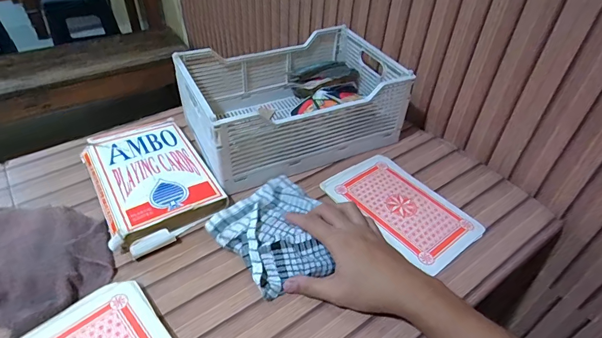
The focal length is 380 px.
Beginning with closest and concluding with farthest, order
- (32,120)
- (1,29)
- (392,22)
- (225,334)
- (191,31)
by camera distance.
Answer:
(225,334) → (392,22) → (32,120) → (191,31) → (1,29)

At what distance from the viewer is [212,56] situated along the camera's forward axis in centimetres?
59.9

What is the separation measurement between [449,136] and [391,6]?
0.240 m

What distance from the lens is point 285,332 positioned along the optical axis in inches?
15.01

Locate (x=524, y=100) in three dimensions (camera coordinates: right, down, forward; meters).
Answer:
(0.304, -0.093, 0.515)

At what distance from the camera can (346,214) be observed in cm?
44.4

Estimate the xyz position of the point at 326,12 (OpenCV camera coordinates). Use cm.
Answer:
(5.2, -32.3, 78.0)

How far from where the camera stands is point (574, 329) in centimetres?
56.5

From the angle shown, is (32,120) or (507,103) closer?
(507,103)

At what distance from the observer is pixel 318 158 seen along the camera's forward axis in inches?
22.00

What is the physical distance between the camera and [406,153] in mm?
606

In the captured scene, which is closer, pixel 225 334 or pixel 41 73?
pixel 225 334

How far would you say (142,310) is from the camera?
379mm

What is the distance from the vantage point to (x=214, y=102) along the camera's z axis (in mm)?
650

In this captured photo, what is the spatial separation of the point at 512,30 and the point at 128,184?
535 mm

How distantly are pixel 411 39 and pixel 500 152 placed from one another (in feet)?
0.746

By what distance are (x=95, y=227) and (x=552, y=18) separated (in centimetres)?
60.5

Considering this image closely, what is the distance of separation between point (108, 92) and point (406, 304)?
134.5cm

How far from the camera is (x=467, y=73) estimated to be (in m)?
0.563

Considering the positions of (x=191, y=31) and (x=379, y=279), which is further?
(x=191, y=31)

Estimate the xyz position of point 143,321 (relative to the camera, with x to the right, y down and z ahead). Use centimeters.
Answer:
(-15.4, 15.0, 37.0)

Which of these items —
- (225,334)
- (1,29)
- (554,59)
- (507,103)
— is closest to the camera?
(225,334)

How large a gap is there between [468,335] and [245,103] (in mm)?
495
